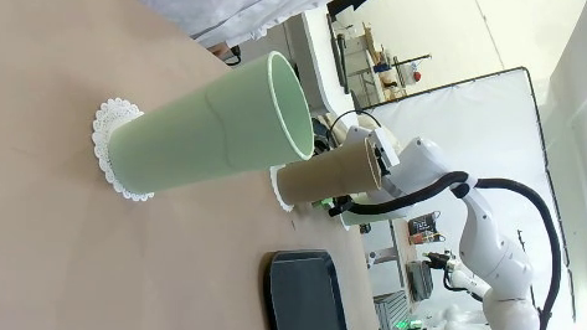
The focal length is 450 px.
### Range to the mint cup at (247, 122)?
30.6 centimeters

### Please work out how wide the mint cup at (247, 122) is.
6.9 centimeters

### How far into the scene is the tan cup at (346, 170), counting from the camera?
70.5 centimeters

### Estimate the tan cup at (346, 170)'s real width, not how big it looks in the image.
7.1 centimeters

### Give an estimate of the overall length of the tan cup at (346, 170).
16.6 centimeters

